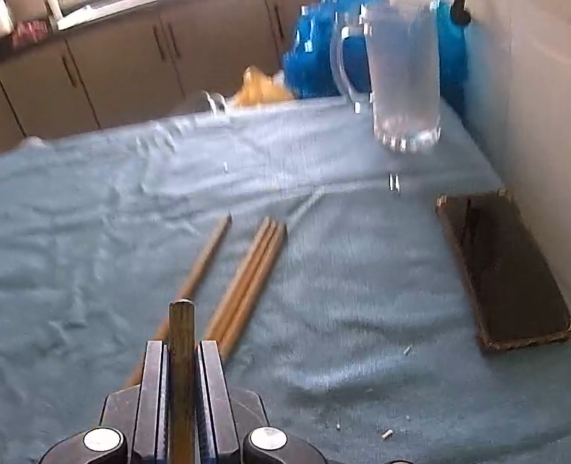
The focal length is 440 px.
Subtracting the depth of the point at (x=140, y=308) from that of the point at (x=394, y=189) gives nine centimetres.
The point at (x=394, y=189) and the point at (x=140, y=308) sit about twenty-six centimetres from each other.
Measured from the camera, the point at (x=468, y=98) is seventy centimetres away.
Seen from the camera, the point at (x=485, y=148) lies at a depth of sixty-seven centimetres.
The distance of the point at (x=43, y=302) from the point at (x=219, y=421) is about thirty-three centimetres.
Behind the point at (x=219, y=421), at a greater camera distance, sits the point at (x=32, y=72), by one hundred thirty-two centimetres.
